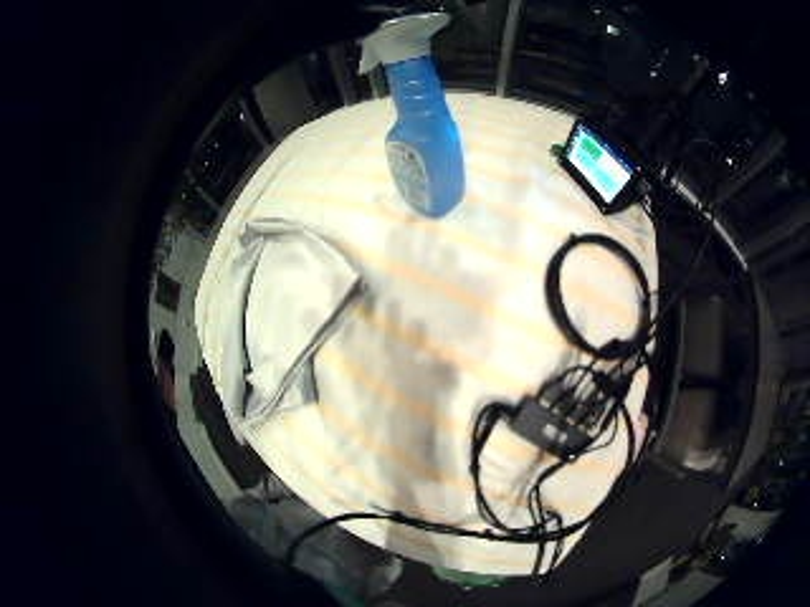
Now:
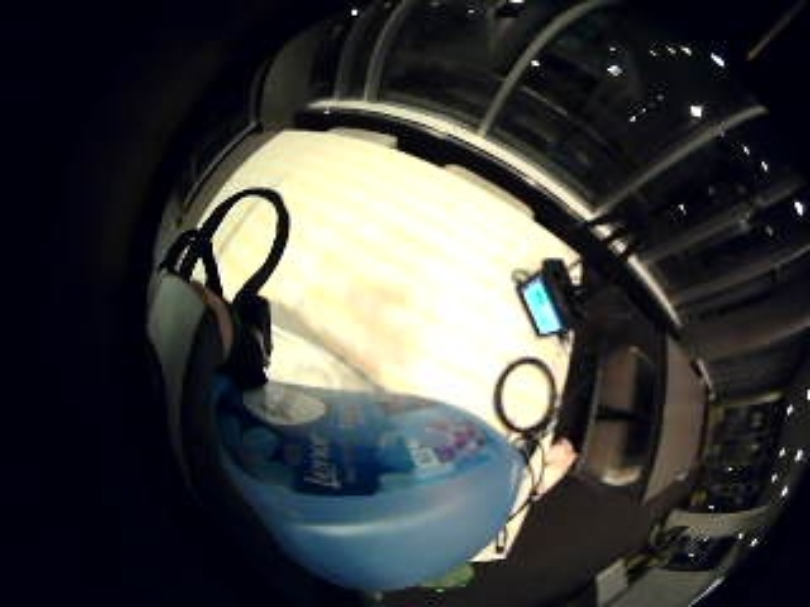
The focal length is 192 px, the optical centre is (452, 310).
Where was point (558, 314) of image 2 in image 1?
[623, 160]
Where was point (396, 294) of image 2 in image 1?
hidden
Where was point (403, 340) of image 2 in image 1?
[409, 218]
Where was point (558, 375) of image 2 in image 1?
[646, 266]
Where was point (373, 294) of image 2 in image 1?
[376, 185]
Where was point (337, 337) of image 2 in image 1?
[334, 233]
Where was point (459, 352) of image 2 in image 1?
[490, 224]
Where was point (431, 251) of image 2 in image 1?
hidden
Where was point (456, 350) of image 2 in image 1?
[485, 221]
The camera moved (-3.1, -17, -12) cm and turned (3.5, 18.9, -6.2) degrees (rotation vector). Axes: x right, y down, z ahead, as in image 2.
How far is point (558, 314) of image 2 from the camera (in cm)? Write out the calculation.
Match in image 1: (623, 160)
Lens distortion: too large to triangulate
Depth by eye ≈ 33.7 cm
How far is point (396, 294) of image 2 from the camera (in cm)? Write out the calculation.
Match in image 1: hidden, so can't triangulate
Depth by eye ≈ 34.6 cm
